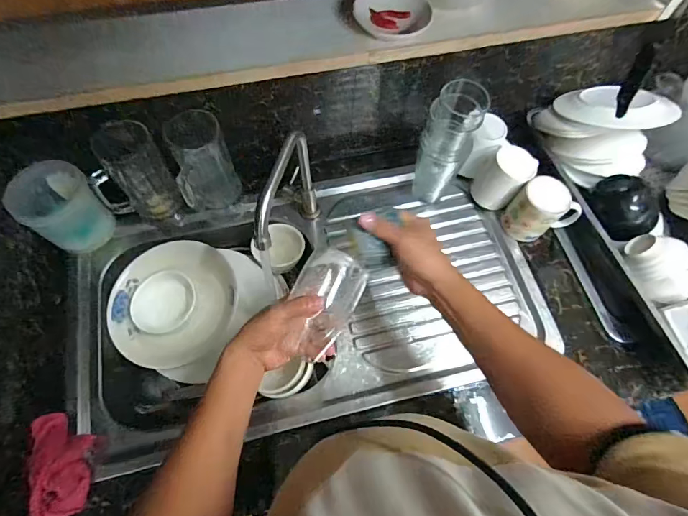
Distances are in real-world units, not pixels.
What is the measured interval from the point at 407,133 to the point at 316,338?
0.442 m

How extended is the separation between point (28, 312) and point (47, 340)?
53 millimetres

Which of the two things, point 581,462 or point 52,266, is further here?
point 52,266

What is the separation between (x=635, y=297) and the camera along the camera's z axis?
661mm

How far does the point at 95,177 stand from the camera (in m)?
0.611

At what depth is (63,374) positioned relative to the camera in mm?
622

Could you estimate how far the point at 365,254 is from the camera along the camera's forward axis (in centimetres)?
53.0

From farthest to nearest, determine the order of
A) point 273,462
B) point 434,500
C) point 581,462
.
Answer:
point 273,462
point 581,462
point 434,500

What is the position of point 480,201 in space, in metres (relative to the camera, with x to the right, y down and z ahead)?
(0.263, -0.108, 0.771)

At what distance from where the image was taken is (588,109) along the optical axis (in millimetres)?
718

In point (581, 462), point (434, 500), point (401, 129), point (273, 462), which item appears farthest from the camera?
point (401, 129)

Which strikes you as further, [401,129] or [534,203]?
[401,129]

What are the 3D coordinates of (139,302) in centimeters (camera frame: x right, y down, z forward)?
(-35.2, 7.7, 68.6)

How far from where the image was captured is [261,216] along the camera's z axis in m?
0.500

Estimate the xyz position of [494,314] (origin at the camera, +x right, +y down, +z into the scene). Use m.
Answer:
(0.180, 0.068, 0.476)

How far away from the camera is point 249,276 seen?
753 mm

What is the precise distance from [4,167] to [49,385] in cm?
34.1

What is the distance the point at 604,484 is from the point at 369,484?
6.41 inches

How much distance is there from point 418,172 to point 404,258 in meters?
0.270

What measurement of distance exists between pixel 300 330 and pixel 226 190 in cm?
30.8

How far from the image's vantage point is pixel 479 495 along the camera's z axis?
25.4 centimetres

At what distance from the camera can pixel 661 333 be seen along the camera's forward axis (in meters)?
0.626
